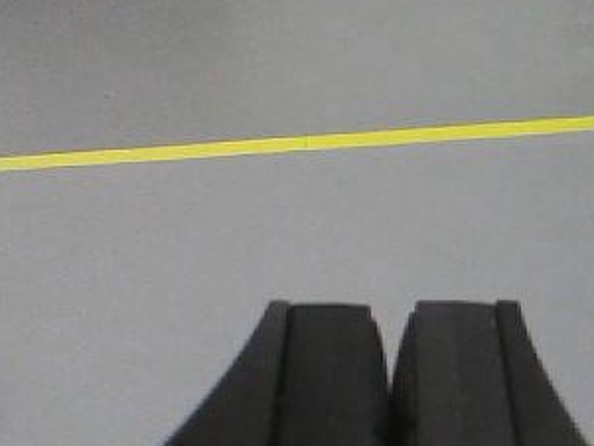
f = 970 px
The depth of the spot at pixel (72,60) is 2.35 metres.
Taking depth into account, the spot at pixel (525,166) and the spot at pixel (425,162) are 0.19 metres apart.
The spot at pixel (375,263) sits 1.59 metres from the camera.
The spot at pixel (439,8) has a depth from the camera of 2.41 metres.
The range from the camera to the spot at pixel (525,166) is 1.77 metres.
